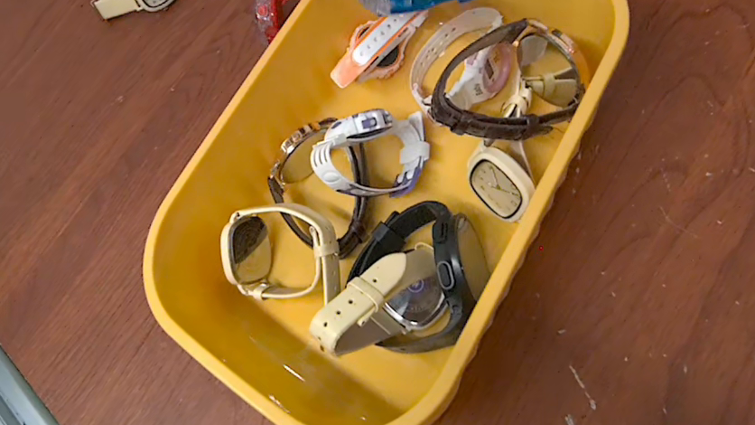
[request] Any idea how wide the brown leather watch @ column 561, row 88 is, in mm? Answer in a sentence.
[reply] The brown leather watch @ column 561, row 88 is approximately 79 mm in width.
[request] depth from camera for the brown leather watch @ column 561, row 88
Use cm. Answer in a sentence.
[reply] From the viewpoint of this photo, the brown leather watch @ column 561, row 88 is 31.0 cm away.
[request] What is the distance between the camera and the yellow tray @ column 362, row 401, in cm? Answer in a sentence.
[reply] The camera is separated from the yellow tray @ column 362, row 401 by 28.9 cm.
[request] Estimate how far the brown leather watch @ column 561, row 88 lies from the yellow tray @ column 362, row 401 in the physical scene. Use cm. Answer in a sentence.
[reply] The brown leather watch @ column 561, row 88 lies at a distance from the yellow tray @ column 362, row 401 of about 17.6 cm.
